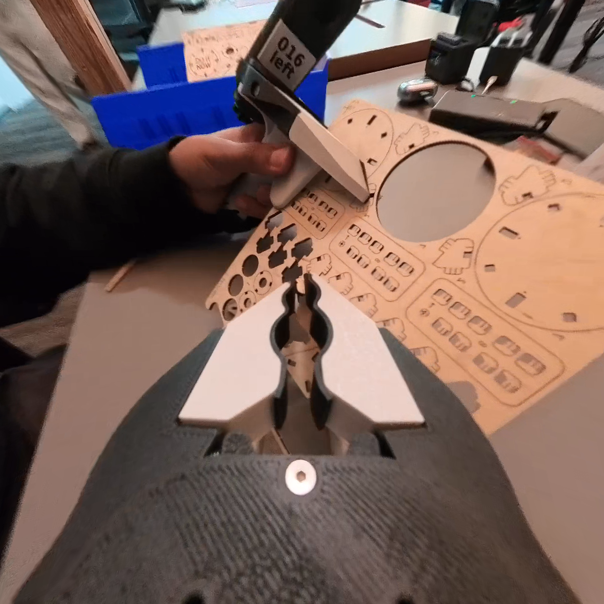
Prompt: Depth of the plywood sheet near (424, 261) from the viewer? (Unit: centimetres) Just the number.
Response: 12

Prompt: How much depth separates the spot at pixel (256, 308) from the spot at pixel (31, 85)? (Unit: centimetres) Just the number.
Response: 154

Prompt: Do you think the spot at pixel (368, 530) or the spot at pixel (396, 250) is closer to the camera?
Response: spot at pixel (368, 530)

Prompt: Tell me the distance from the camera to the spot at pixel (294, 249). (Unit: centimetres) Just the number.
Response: 17

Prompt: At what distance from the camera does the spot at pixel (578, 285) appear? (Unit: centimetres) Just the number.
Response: 9

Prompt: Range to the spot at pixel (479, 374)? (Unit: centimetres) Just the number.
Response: 10

